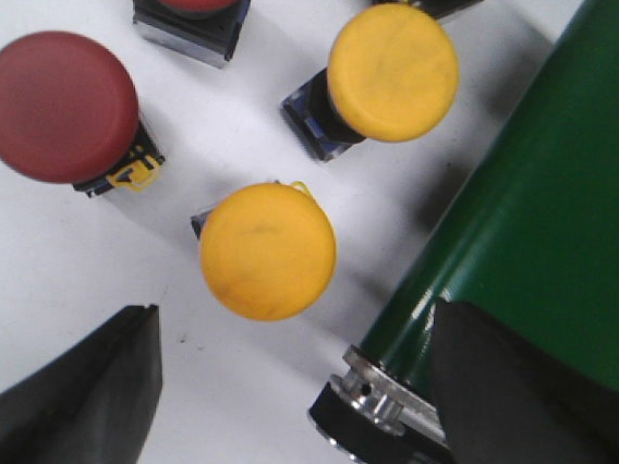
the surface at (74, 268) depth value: 20.5 cm
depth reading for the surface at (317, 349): 22.8 cm
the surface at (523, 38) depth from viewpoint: 23.5 cm
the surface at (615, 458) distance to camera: 6.4 cm
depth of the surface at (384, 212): 22.9 cm
